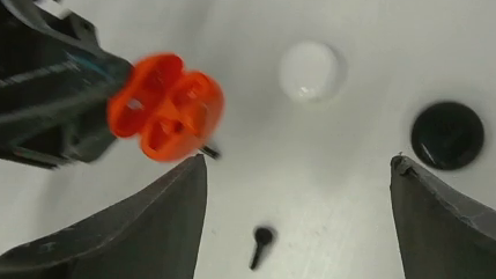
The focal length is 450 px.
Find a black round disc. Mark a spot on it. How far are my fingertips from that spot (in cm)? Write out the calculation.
Where the fingertips would meet: at (298, 165), depth ≈ 14.9 cm
Black round disc: at (446, 130), depth ≈ 30.1 cm
Ahead = object depth - fingertip depth = 30.1 - 14.9 = 15.2 cm
Right of the fingertips ≈ 9.7 cm
Down from the fingertips ≈ -0.6 cm
Total distance = √(ahead² + right² + down²) = √(15.2² + 9.7² + (-0.6)²) = 18.0 cm
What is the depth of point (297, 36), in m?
0.376
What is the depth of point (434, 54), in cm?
33.5
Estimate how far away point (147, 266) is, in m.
0.093
